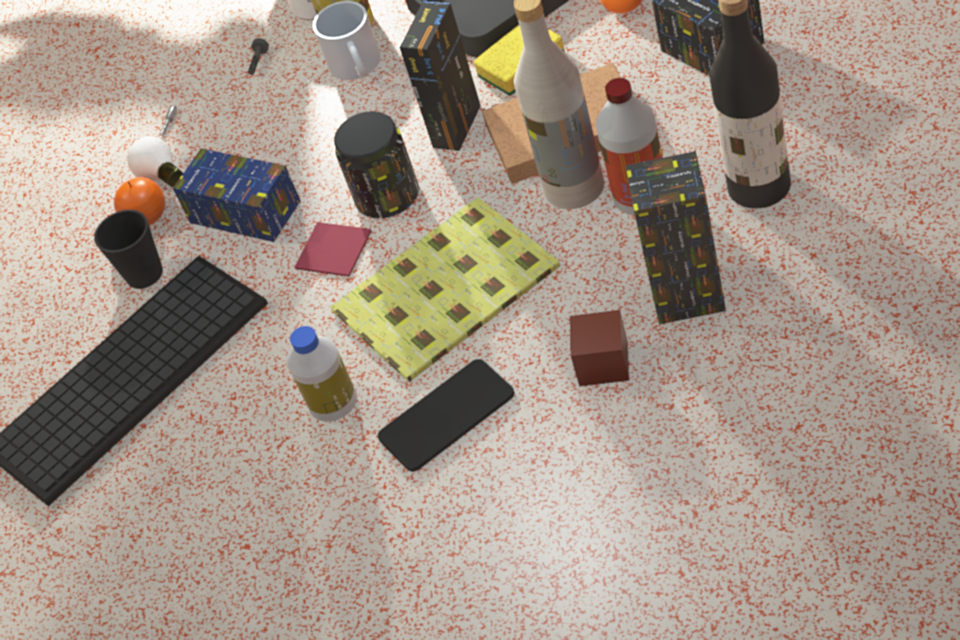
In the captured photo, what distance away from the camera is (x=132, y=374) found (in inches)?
85.50

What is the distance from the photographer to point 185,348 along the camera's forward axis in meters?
2.180

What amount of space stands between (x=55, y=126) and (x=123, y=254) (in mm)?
385

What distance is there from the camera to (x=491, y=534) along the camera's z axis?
1.939 metres

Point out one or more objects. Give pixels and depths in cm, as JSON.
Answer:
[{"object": "box", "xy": [676, 237], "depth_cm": 195.9}]

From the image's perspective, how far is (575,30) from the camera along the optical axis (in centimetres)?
241.3

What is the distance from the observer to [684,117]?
226.8 cm

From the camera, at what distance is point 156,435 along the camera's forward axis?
6.976ft

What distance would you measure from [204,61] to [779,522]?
111.6 centimetres

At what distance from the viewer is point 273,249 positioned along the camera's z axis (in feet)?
7.470

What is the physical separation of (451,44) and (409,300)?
1.088 ft

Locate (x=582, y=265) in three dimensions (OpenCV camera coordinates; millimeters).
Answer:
(121, -64, 2150)

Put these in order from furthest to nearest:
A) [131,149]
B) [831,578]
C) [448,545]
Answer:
1. [131,149]
2. [448,545]
3. [831,578]

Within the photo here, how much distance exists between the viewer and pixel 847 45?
228.6cm

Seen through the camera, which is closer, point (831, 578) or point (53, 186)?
point (831, 578)

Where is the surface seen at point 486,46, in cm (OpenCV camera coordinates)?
(0.9, -36.2, 240.5)

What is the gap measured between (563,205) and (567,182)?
43 millimetres

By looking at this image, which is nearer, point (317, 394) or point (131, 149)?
point (317, 394)
